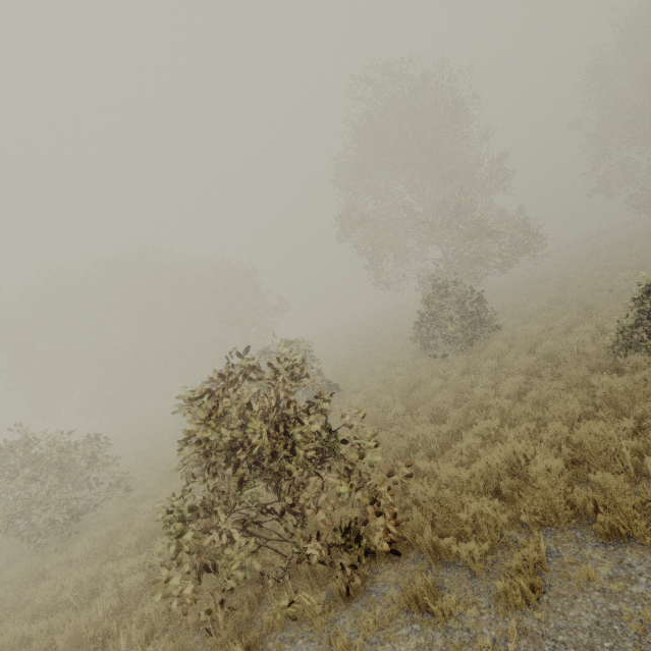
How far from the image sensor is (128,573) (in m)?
6.74

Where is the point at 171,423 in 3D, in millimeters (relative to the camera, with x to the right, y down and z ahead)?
(-10788, 6841, 22857)

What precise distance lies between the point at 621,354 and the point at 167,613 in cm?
1090

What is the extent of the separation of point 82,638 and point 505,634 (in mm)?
6306

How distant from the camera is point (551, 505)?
14.8 ft

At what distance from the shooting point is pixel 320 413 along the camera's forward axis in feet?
19.9

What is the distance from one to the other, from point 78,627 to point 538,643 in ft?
21.9

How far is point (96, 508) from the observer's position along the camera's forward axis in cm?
1127

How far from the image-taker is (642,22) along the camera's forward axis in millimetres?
24170

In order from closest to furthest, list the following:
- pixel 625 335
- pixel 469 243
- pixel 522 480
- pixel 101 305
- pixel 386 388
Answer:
pixel 522 480
pixel 625 335
pixel 386 388
pixel 469 243
pixel 101 305

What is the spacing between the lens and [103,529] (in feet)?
29.1

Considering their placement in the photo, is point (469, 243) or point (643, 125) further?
point (643, 125)

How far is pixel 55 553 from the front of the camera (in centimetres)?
906

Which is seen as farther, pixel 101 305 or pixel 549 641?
pixel 101 305

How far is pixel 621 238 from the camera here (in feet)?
101

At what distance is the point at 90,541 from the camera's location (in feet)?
29.0

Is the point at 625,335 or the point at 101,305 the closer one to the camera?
the point at 625,335

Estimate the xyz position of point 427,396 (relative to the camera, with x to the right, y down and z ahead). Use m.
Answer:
(3.23, 2.25, 10.32)

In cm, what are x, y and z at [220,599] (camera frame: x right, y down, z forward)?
(-146, 382, 454)

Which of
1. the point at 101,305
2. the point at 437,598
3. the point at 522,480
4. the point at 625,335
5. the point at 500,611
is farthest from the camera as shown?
the point at 101,305

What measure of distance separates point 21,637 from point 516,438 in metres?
10.1
